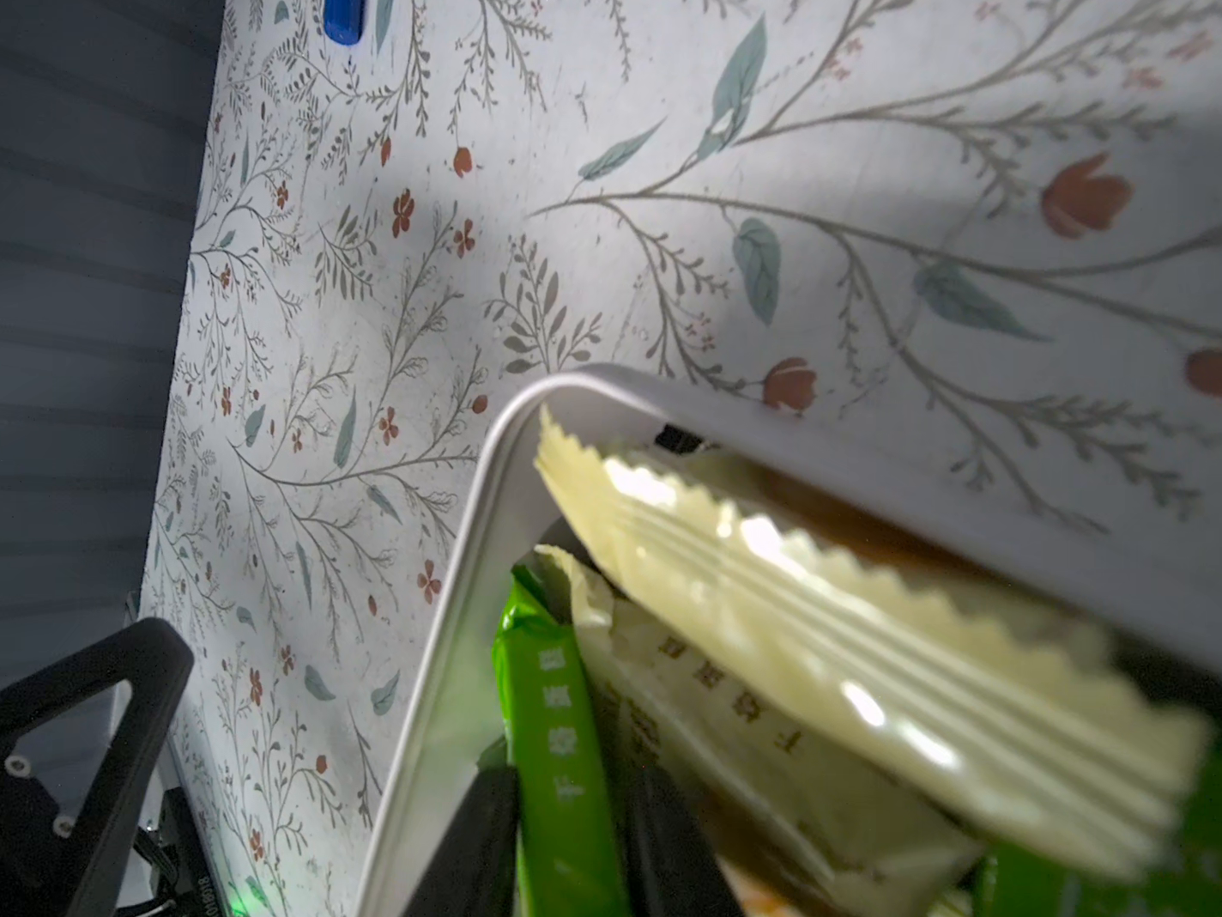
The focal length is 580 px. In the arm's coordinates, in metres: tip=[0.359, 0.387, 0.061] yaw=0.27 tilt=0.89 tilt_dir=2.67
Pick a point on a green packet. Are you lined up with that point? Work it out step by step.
Green packet: pixel (557, 768)
Spot straight below the gripper: (728, 721)
Offset right in the picture: about 0.003 m
Offset up in the picture: about 0.007 m, ignoring height (the point only appears below the landing spot because of the viewpoint)
Picture right, in the arm's axes = (cos(yaw), sin(yaw)) = (cos(0.27), sin(0.27)) = (0.964, 0.267)
Picture up, in the arm's axes = (-sin(yaw), cos(yaw)) = (-0.267, 0.964)
Move = offset right * picture right + offset up * picture up = 0.003 * (0.964, 0.267) + 0.007 * (-0.267, 0.964) = (0.001, 0.008) m
Goal = tip + move = (0.359, 0.387) + (0.001, 0.008) = (0.360, 0.395) m
Distance to move = sqrt(0.001^2 + 0.008^2) = 0.008 m
Lined up (within 0.02 m)? 0.008 < 0.02, so yes
